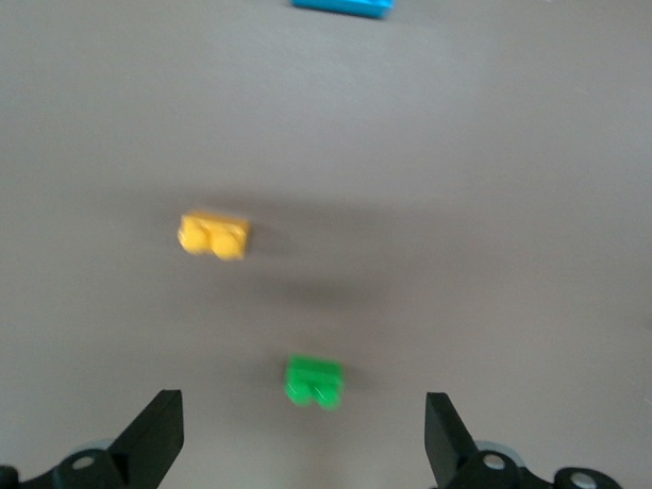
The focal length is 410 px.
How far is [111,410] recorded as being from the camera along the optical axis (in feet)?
1.707

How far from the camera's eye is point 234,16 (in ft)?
1.324

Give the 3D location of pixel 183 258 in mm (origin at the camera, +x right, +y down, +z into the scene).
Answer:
(-162, 16, 470)

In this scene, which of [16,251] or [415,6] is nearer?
[415,6]

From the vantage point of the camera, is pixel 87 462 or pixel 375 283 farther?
pixel 375 283

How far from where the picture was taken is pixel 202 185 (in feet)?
1.472

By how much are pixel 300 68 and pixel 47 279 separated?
368 mm

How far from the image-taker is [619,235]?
1.585 ft

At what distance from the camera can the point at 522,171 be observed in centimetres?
45.7

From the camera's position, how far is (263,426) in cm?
53.6

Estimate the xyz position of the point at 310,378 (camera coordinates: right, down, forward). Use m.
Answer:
(-0.018, 0.155, 0.474)

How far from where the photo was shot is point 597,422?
0.557m

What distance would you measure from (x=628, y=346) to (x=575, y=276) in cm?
13.1

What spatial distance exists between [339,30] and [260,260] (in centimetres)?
25.8

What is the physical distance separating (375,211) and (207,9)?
0.265 meters

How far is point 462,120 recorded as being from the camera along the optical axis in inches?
17.31

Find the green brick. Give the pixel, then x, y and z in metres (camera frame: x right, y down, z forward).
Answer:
[315, 378], at (-0.012, 0.155, 0.475)
